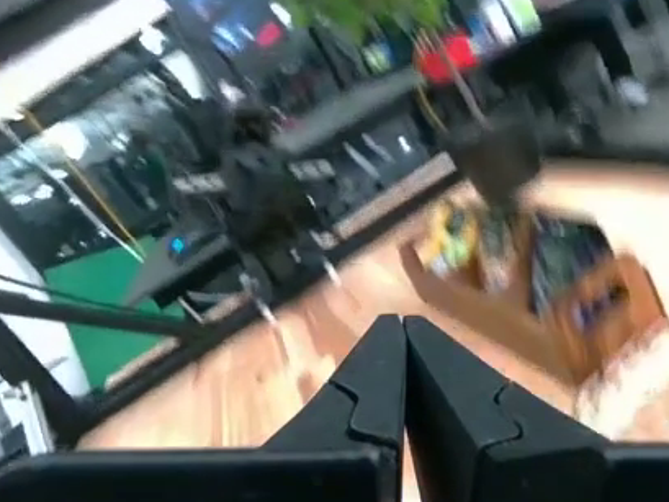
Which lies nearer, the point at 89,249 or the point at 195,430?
the point at 195,430

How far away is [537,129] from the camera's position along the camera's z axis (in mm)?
677

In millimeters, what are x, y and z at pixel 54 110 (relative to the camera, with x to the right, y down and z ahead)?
(-1481, -746, 2863)

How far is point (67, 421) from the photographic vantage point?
71.9 cm

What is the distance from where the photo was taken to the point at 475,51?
2.412m

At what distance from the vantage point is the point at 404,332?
0.309 feet

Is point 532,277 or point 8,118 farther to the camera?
point 8,118

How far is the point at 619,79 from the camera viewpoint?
2.958 meters

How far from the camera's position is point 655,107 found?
2.775 m

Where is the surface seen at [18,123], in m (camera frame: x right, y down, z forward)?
(-1.645, -0.666, 2.823)

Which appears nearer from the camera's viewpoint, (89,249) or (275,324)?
(275,324)

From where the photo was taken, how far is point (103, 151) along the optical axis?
9.839 feet

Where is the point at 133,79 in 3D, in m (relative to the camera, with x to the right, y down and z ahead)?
(-1.100, -0.942, 2.946)

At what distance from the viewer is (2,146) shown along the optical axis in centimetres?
282.6

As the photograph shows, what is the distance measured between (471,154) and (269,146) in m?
0.242

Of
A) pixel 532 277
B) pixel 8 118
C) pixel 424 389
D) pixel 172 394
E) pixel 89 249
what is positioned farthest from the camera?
pixel 89 249

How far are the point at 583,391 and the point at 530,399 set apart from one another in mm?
291

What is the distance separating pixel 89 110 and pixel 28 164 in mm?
426

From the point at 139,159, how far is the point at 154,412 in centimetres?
265.3

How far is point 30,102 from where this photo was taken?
2.814 meters

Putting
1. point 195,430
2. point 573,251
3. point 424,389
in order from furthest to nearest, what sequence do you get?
point 195,430 > point 573,251 > point 424,389

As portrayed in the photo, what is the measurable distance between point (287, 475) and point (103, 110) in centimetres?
326.8

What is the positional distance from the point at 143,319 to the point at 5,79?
2.641 metres
